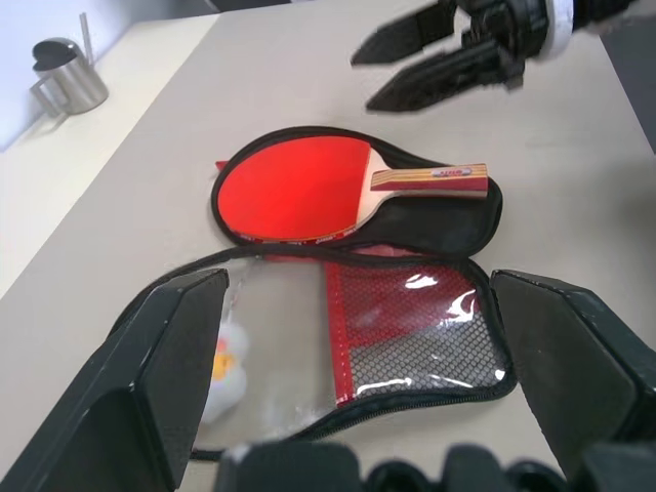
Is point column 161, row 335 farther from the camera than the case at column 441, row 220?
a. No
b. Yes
a
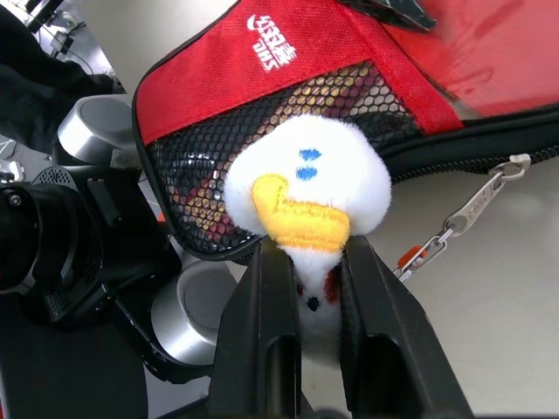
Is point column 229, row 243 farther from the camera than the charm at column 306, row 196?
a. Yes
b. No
a
